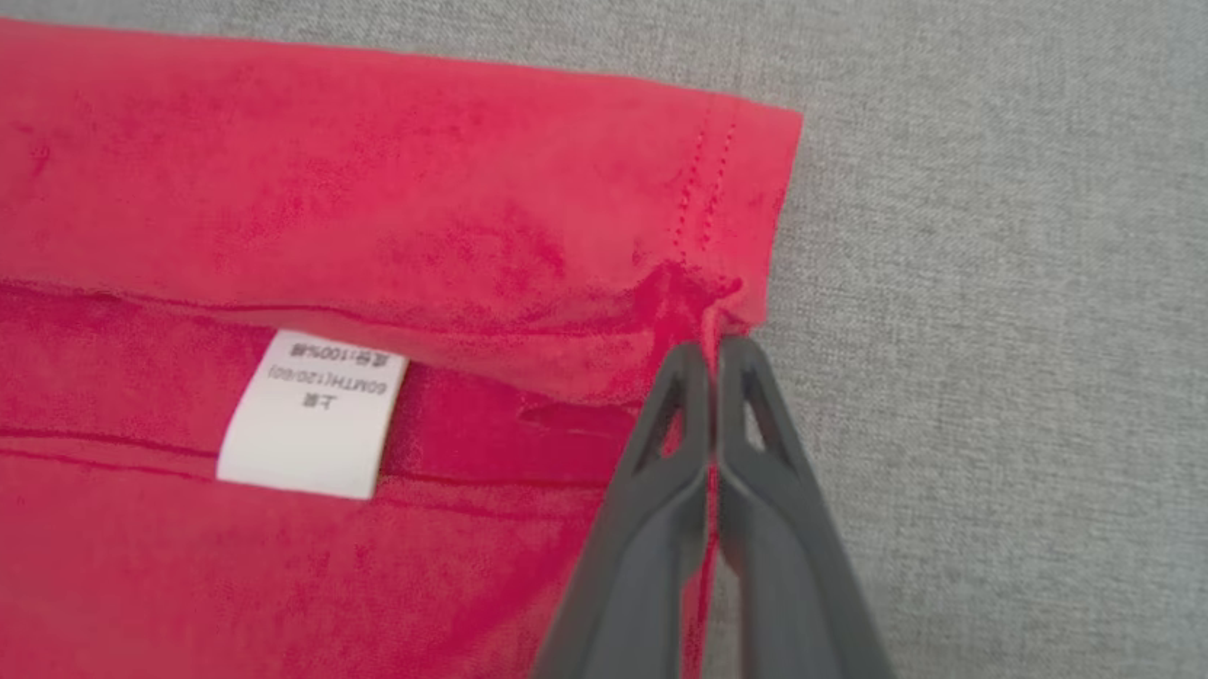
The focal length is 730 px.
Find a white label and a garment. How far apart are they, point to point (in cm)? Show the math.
White label: at (310, 416), depth: about 11.9 cm
Garment: at (210, 197), depth: about 12.4 cm
Gap across the image: about 4.2 cm
Depth gap = 12.4 - 11.9 = 0.5 cm
Distance = sqrt(gap across the image^2 + depth gap^2) = sqrt(4.2^2 + 0.5^2) = 4.2 cm
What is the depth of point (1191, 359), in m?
0.15
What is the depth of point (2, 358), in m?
0.12
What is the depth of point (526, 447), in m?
0.12
